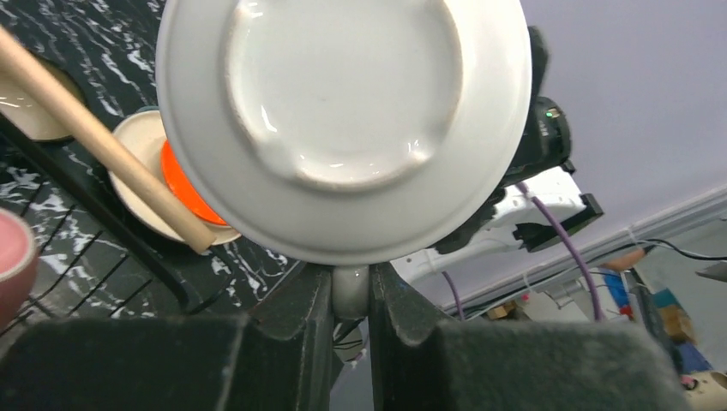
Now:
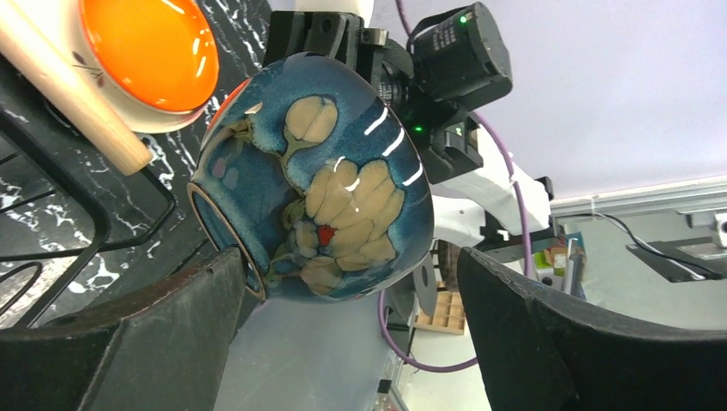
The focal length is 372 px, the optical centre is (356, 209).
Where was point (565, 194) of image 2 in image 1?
[601, 232]
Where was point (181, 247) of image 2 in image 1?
hidden
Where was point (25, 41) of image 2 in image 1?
[140, 171]
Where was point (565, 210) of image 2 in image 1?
[606, 246]
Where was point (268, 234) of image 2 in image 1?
moved
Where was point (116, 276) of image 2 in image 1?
hidden
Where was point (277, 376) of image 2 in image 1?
out of view
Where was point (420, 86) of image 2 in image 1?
hidden
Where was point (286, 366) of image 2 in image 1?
out of view
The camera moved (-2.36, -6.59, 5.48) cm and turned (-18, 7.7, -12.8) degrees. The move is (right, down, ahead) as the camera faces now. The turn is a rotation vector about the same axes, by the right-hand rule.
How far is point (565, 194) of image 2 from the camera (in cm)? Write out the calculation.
Same point in image 1: (601, 232)
Lens distortion: small
Corrected for the turn = (601, 232) rotated by (18, -7.7, 12.8) degrees = (539, 163)
Disparity in y = 163 − 194 = -31 px
Pixels from centre = 163 − 209 = -46 px
Depth = (focal length × move down − pixels from centre × move ahead) / disparity = (372 × (-6.59) − (-46) × 5.48) / (-31) = (-2451.48 − (-252.08)) / (-31) = -2199.4 / (-31) = 70.9 cm
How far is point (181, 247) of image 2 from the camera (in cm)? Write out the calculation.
Same point in image 1: hidden, so can't triangulate
Estimated depth ≈ 44.0 cm
